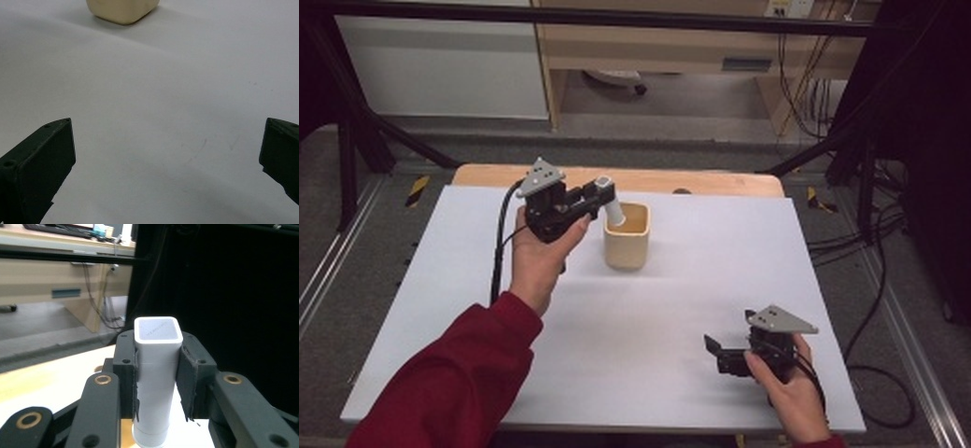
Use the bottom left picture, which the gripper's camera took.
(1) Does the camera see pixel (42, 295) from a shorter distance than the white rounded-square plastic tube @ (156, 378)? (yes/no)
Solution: No
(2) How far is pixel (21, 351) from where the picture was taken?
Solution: Approx. 1.32 m
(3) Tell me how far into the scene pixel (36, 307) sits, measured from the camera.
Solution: Approx. 1.90 m
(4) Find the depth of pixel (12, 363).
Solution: Approx. 1.21 m
